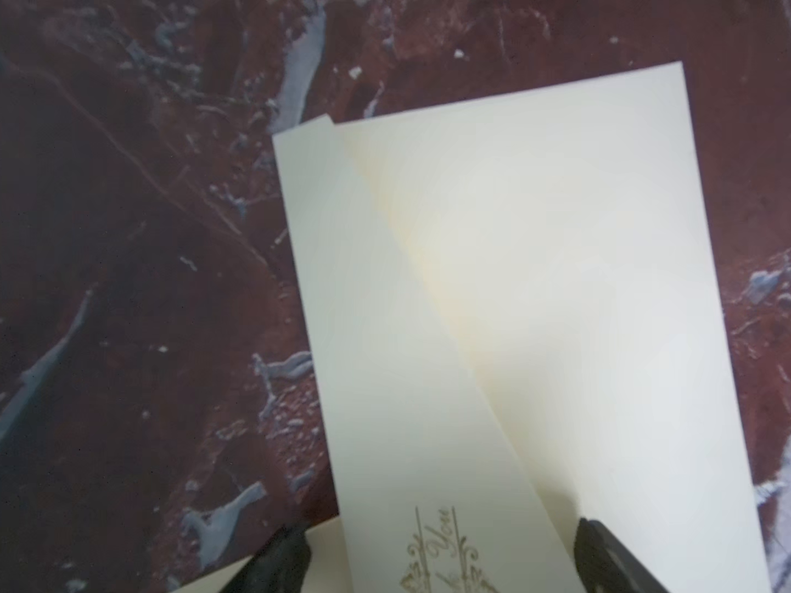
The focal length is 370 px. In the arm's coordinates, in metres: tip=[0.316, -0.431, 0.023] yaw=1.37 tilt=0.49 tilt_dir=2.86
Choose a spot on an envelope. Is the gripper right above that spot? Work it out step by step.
Envelope: at (542, 286)
Going straight down, the gripper lands at: (439, 533)
Gap right in the picture ≈ 0.028 m
Gap up in the picture ≈ 0.061 m
Picture right, in the arm's axes = (cos(yaw), sin(yaw)) = (cos(1.37), sin(1.37)) = (0.199, 0.980)
Picture up, in the arm's axes = (-sin(yaw), cos(yaw)) = (-0.980, 0.199)
Move = gap right × picture right + gap up × picture up = 0.028 × (0.199, 0.980) + 0.061 × (-0.980, 0.199) = (-0.054, 0.040) m
Target = tip + move = (0.316, -0.431) + (-0.054, 0.040) = (0.262, -0.391) m
Length of the move = √((-0.054)² + 0.040²) = 0.067 m
Lined up (within 0.02 m)? 0.067 ≥ 0.02, so no
